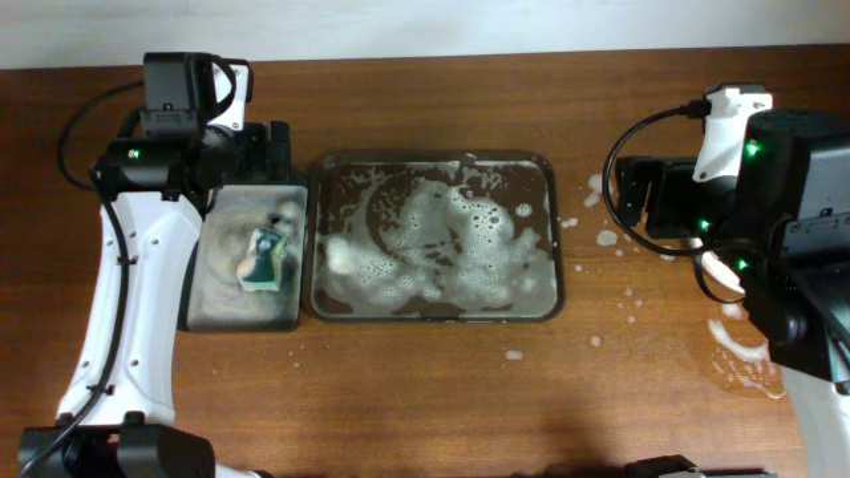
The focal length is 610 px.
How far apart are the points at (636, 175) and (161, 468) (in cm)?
43.0
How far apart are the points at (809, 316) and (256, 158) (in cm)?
53.6
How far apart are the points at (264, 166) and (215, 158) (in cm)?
13.2
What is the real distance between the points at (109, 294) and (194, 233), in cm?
8.7
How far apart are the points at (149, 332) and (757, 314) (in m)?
0.416
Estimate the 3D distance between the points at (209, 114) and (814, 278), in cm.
50.2
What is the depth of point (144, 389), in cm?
41.7
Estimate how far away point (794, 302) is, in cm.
36.6
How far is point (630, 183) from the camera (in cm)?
52.6
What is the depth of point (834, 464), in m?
0.373
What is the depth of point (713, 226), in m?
0.470
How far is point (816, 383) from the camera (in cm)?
36.7
